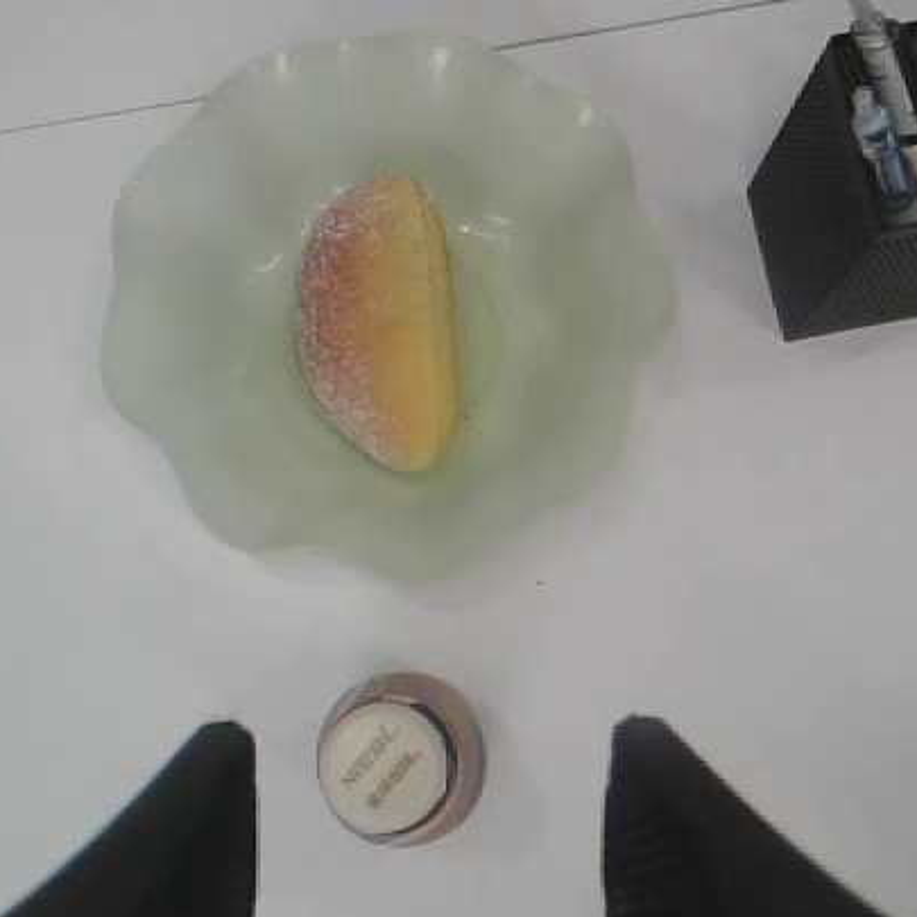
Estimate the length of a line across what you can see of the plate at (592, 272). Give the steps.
Real size ≈ 20.9 cm
Edges: (114, 252), (649, 347)
Size in pixels = √((649 − 114)² + (347 − 252)²) = 543 px
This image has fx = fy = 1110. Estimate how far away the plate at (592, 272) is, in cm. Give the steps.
Depth = focal length × real size / size in pixels = 1110 × 20.9 / 543 = 42.7 cm
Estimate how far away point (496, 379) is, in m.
0.469
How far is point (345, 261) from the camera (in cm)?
41.7
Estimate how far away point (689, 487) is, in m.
0.460
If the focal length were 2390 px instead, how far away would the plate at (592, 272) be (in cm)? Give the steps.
Depth = focal length × real size / size in pixels = 2390 × 20.9 / 543 = 92.0 cm
